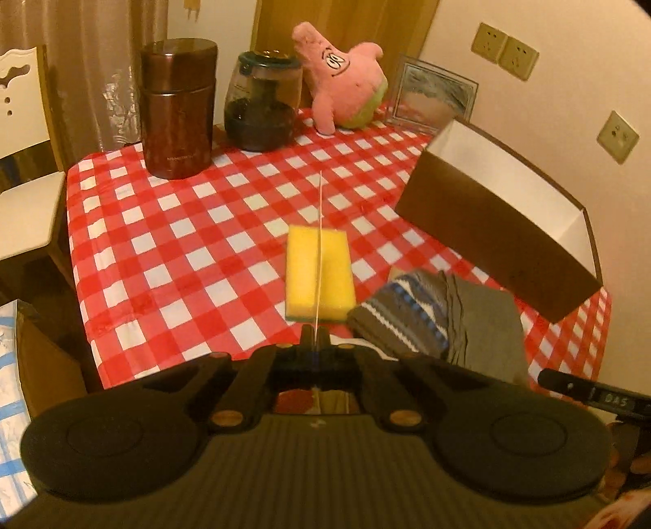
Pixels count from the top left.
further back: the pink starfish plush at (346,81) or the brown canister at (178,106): pink starfish plush
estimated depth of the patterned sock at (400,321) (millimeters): 274
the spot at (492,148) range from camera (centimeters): 49.6
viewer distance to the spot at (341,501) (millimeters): 38
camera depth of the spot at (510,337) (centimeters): 30.7
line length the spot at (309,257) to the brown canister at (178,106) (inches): 10.2
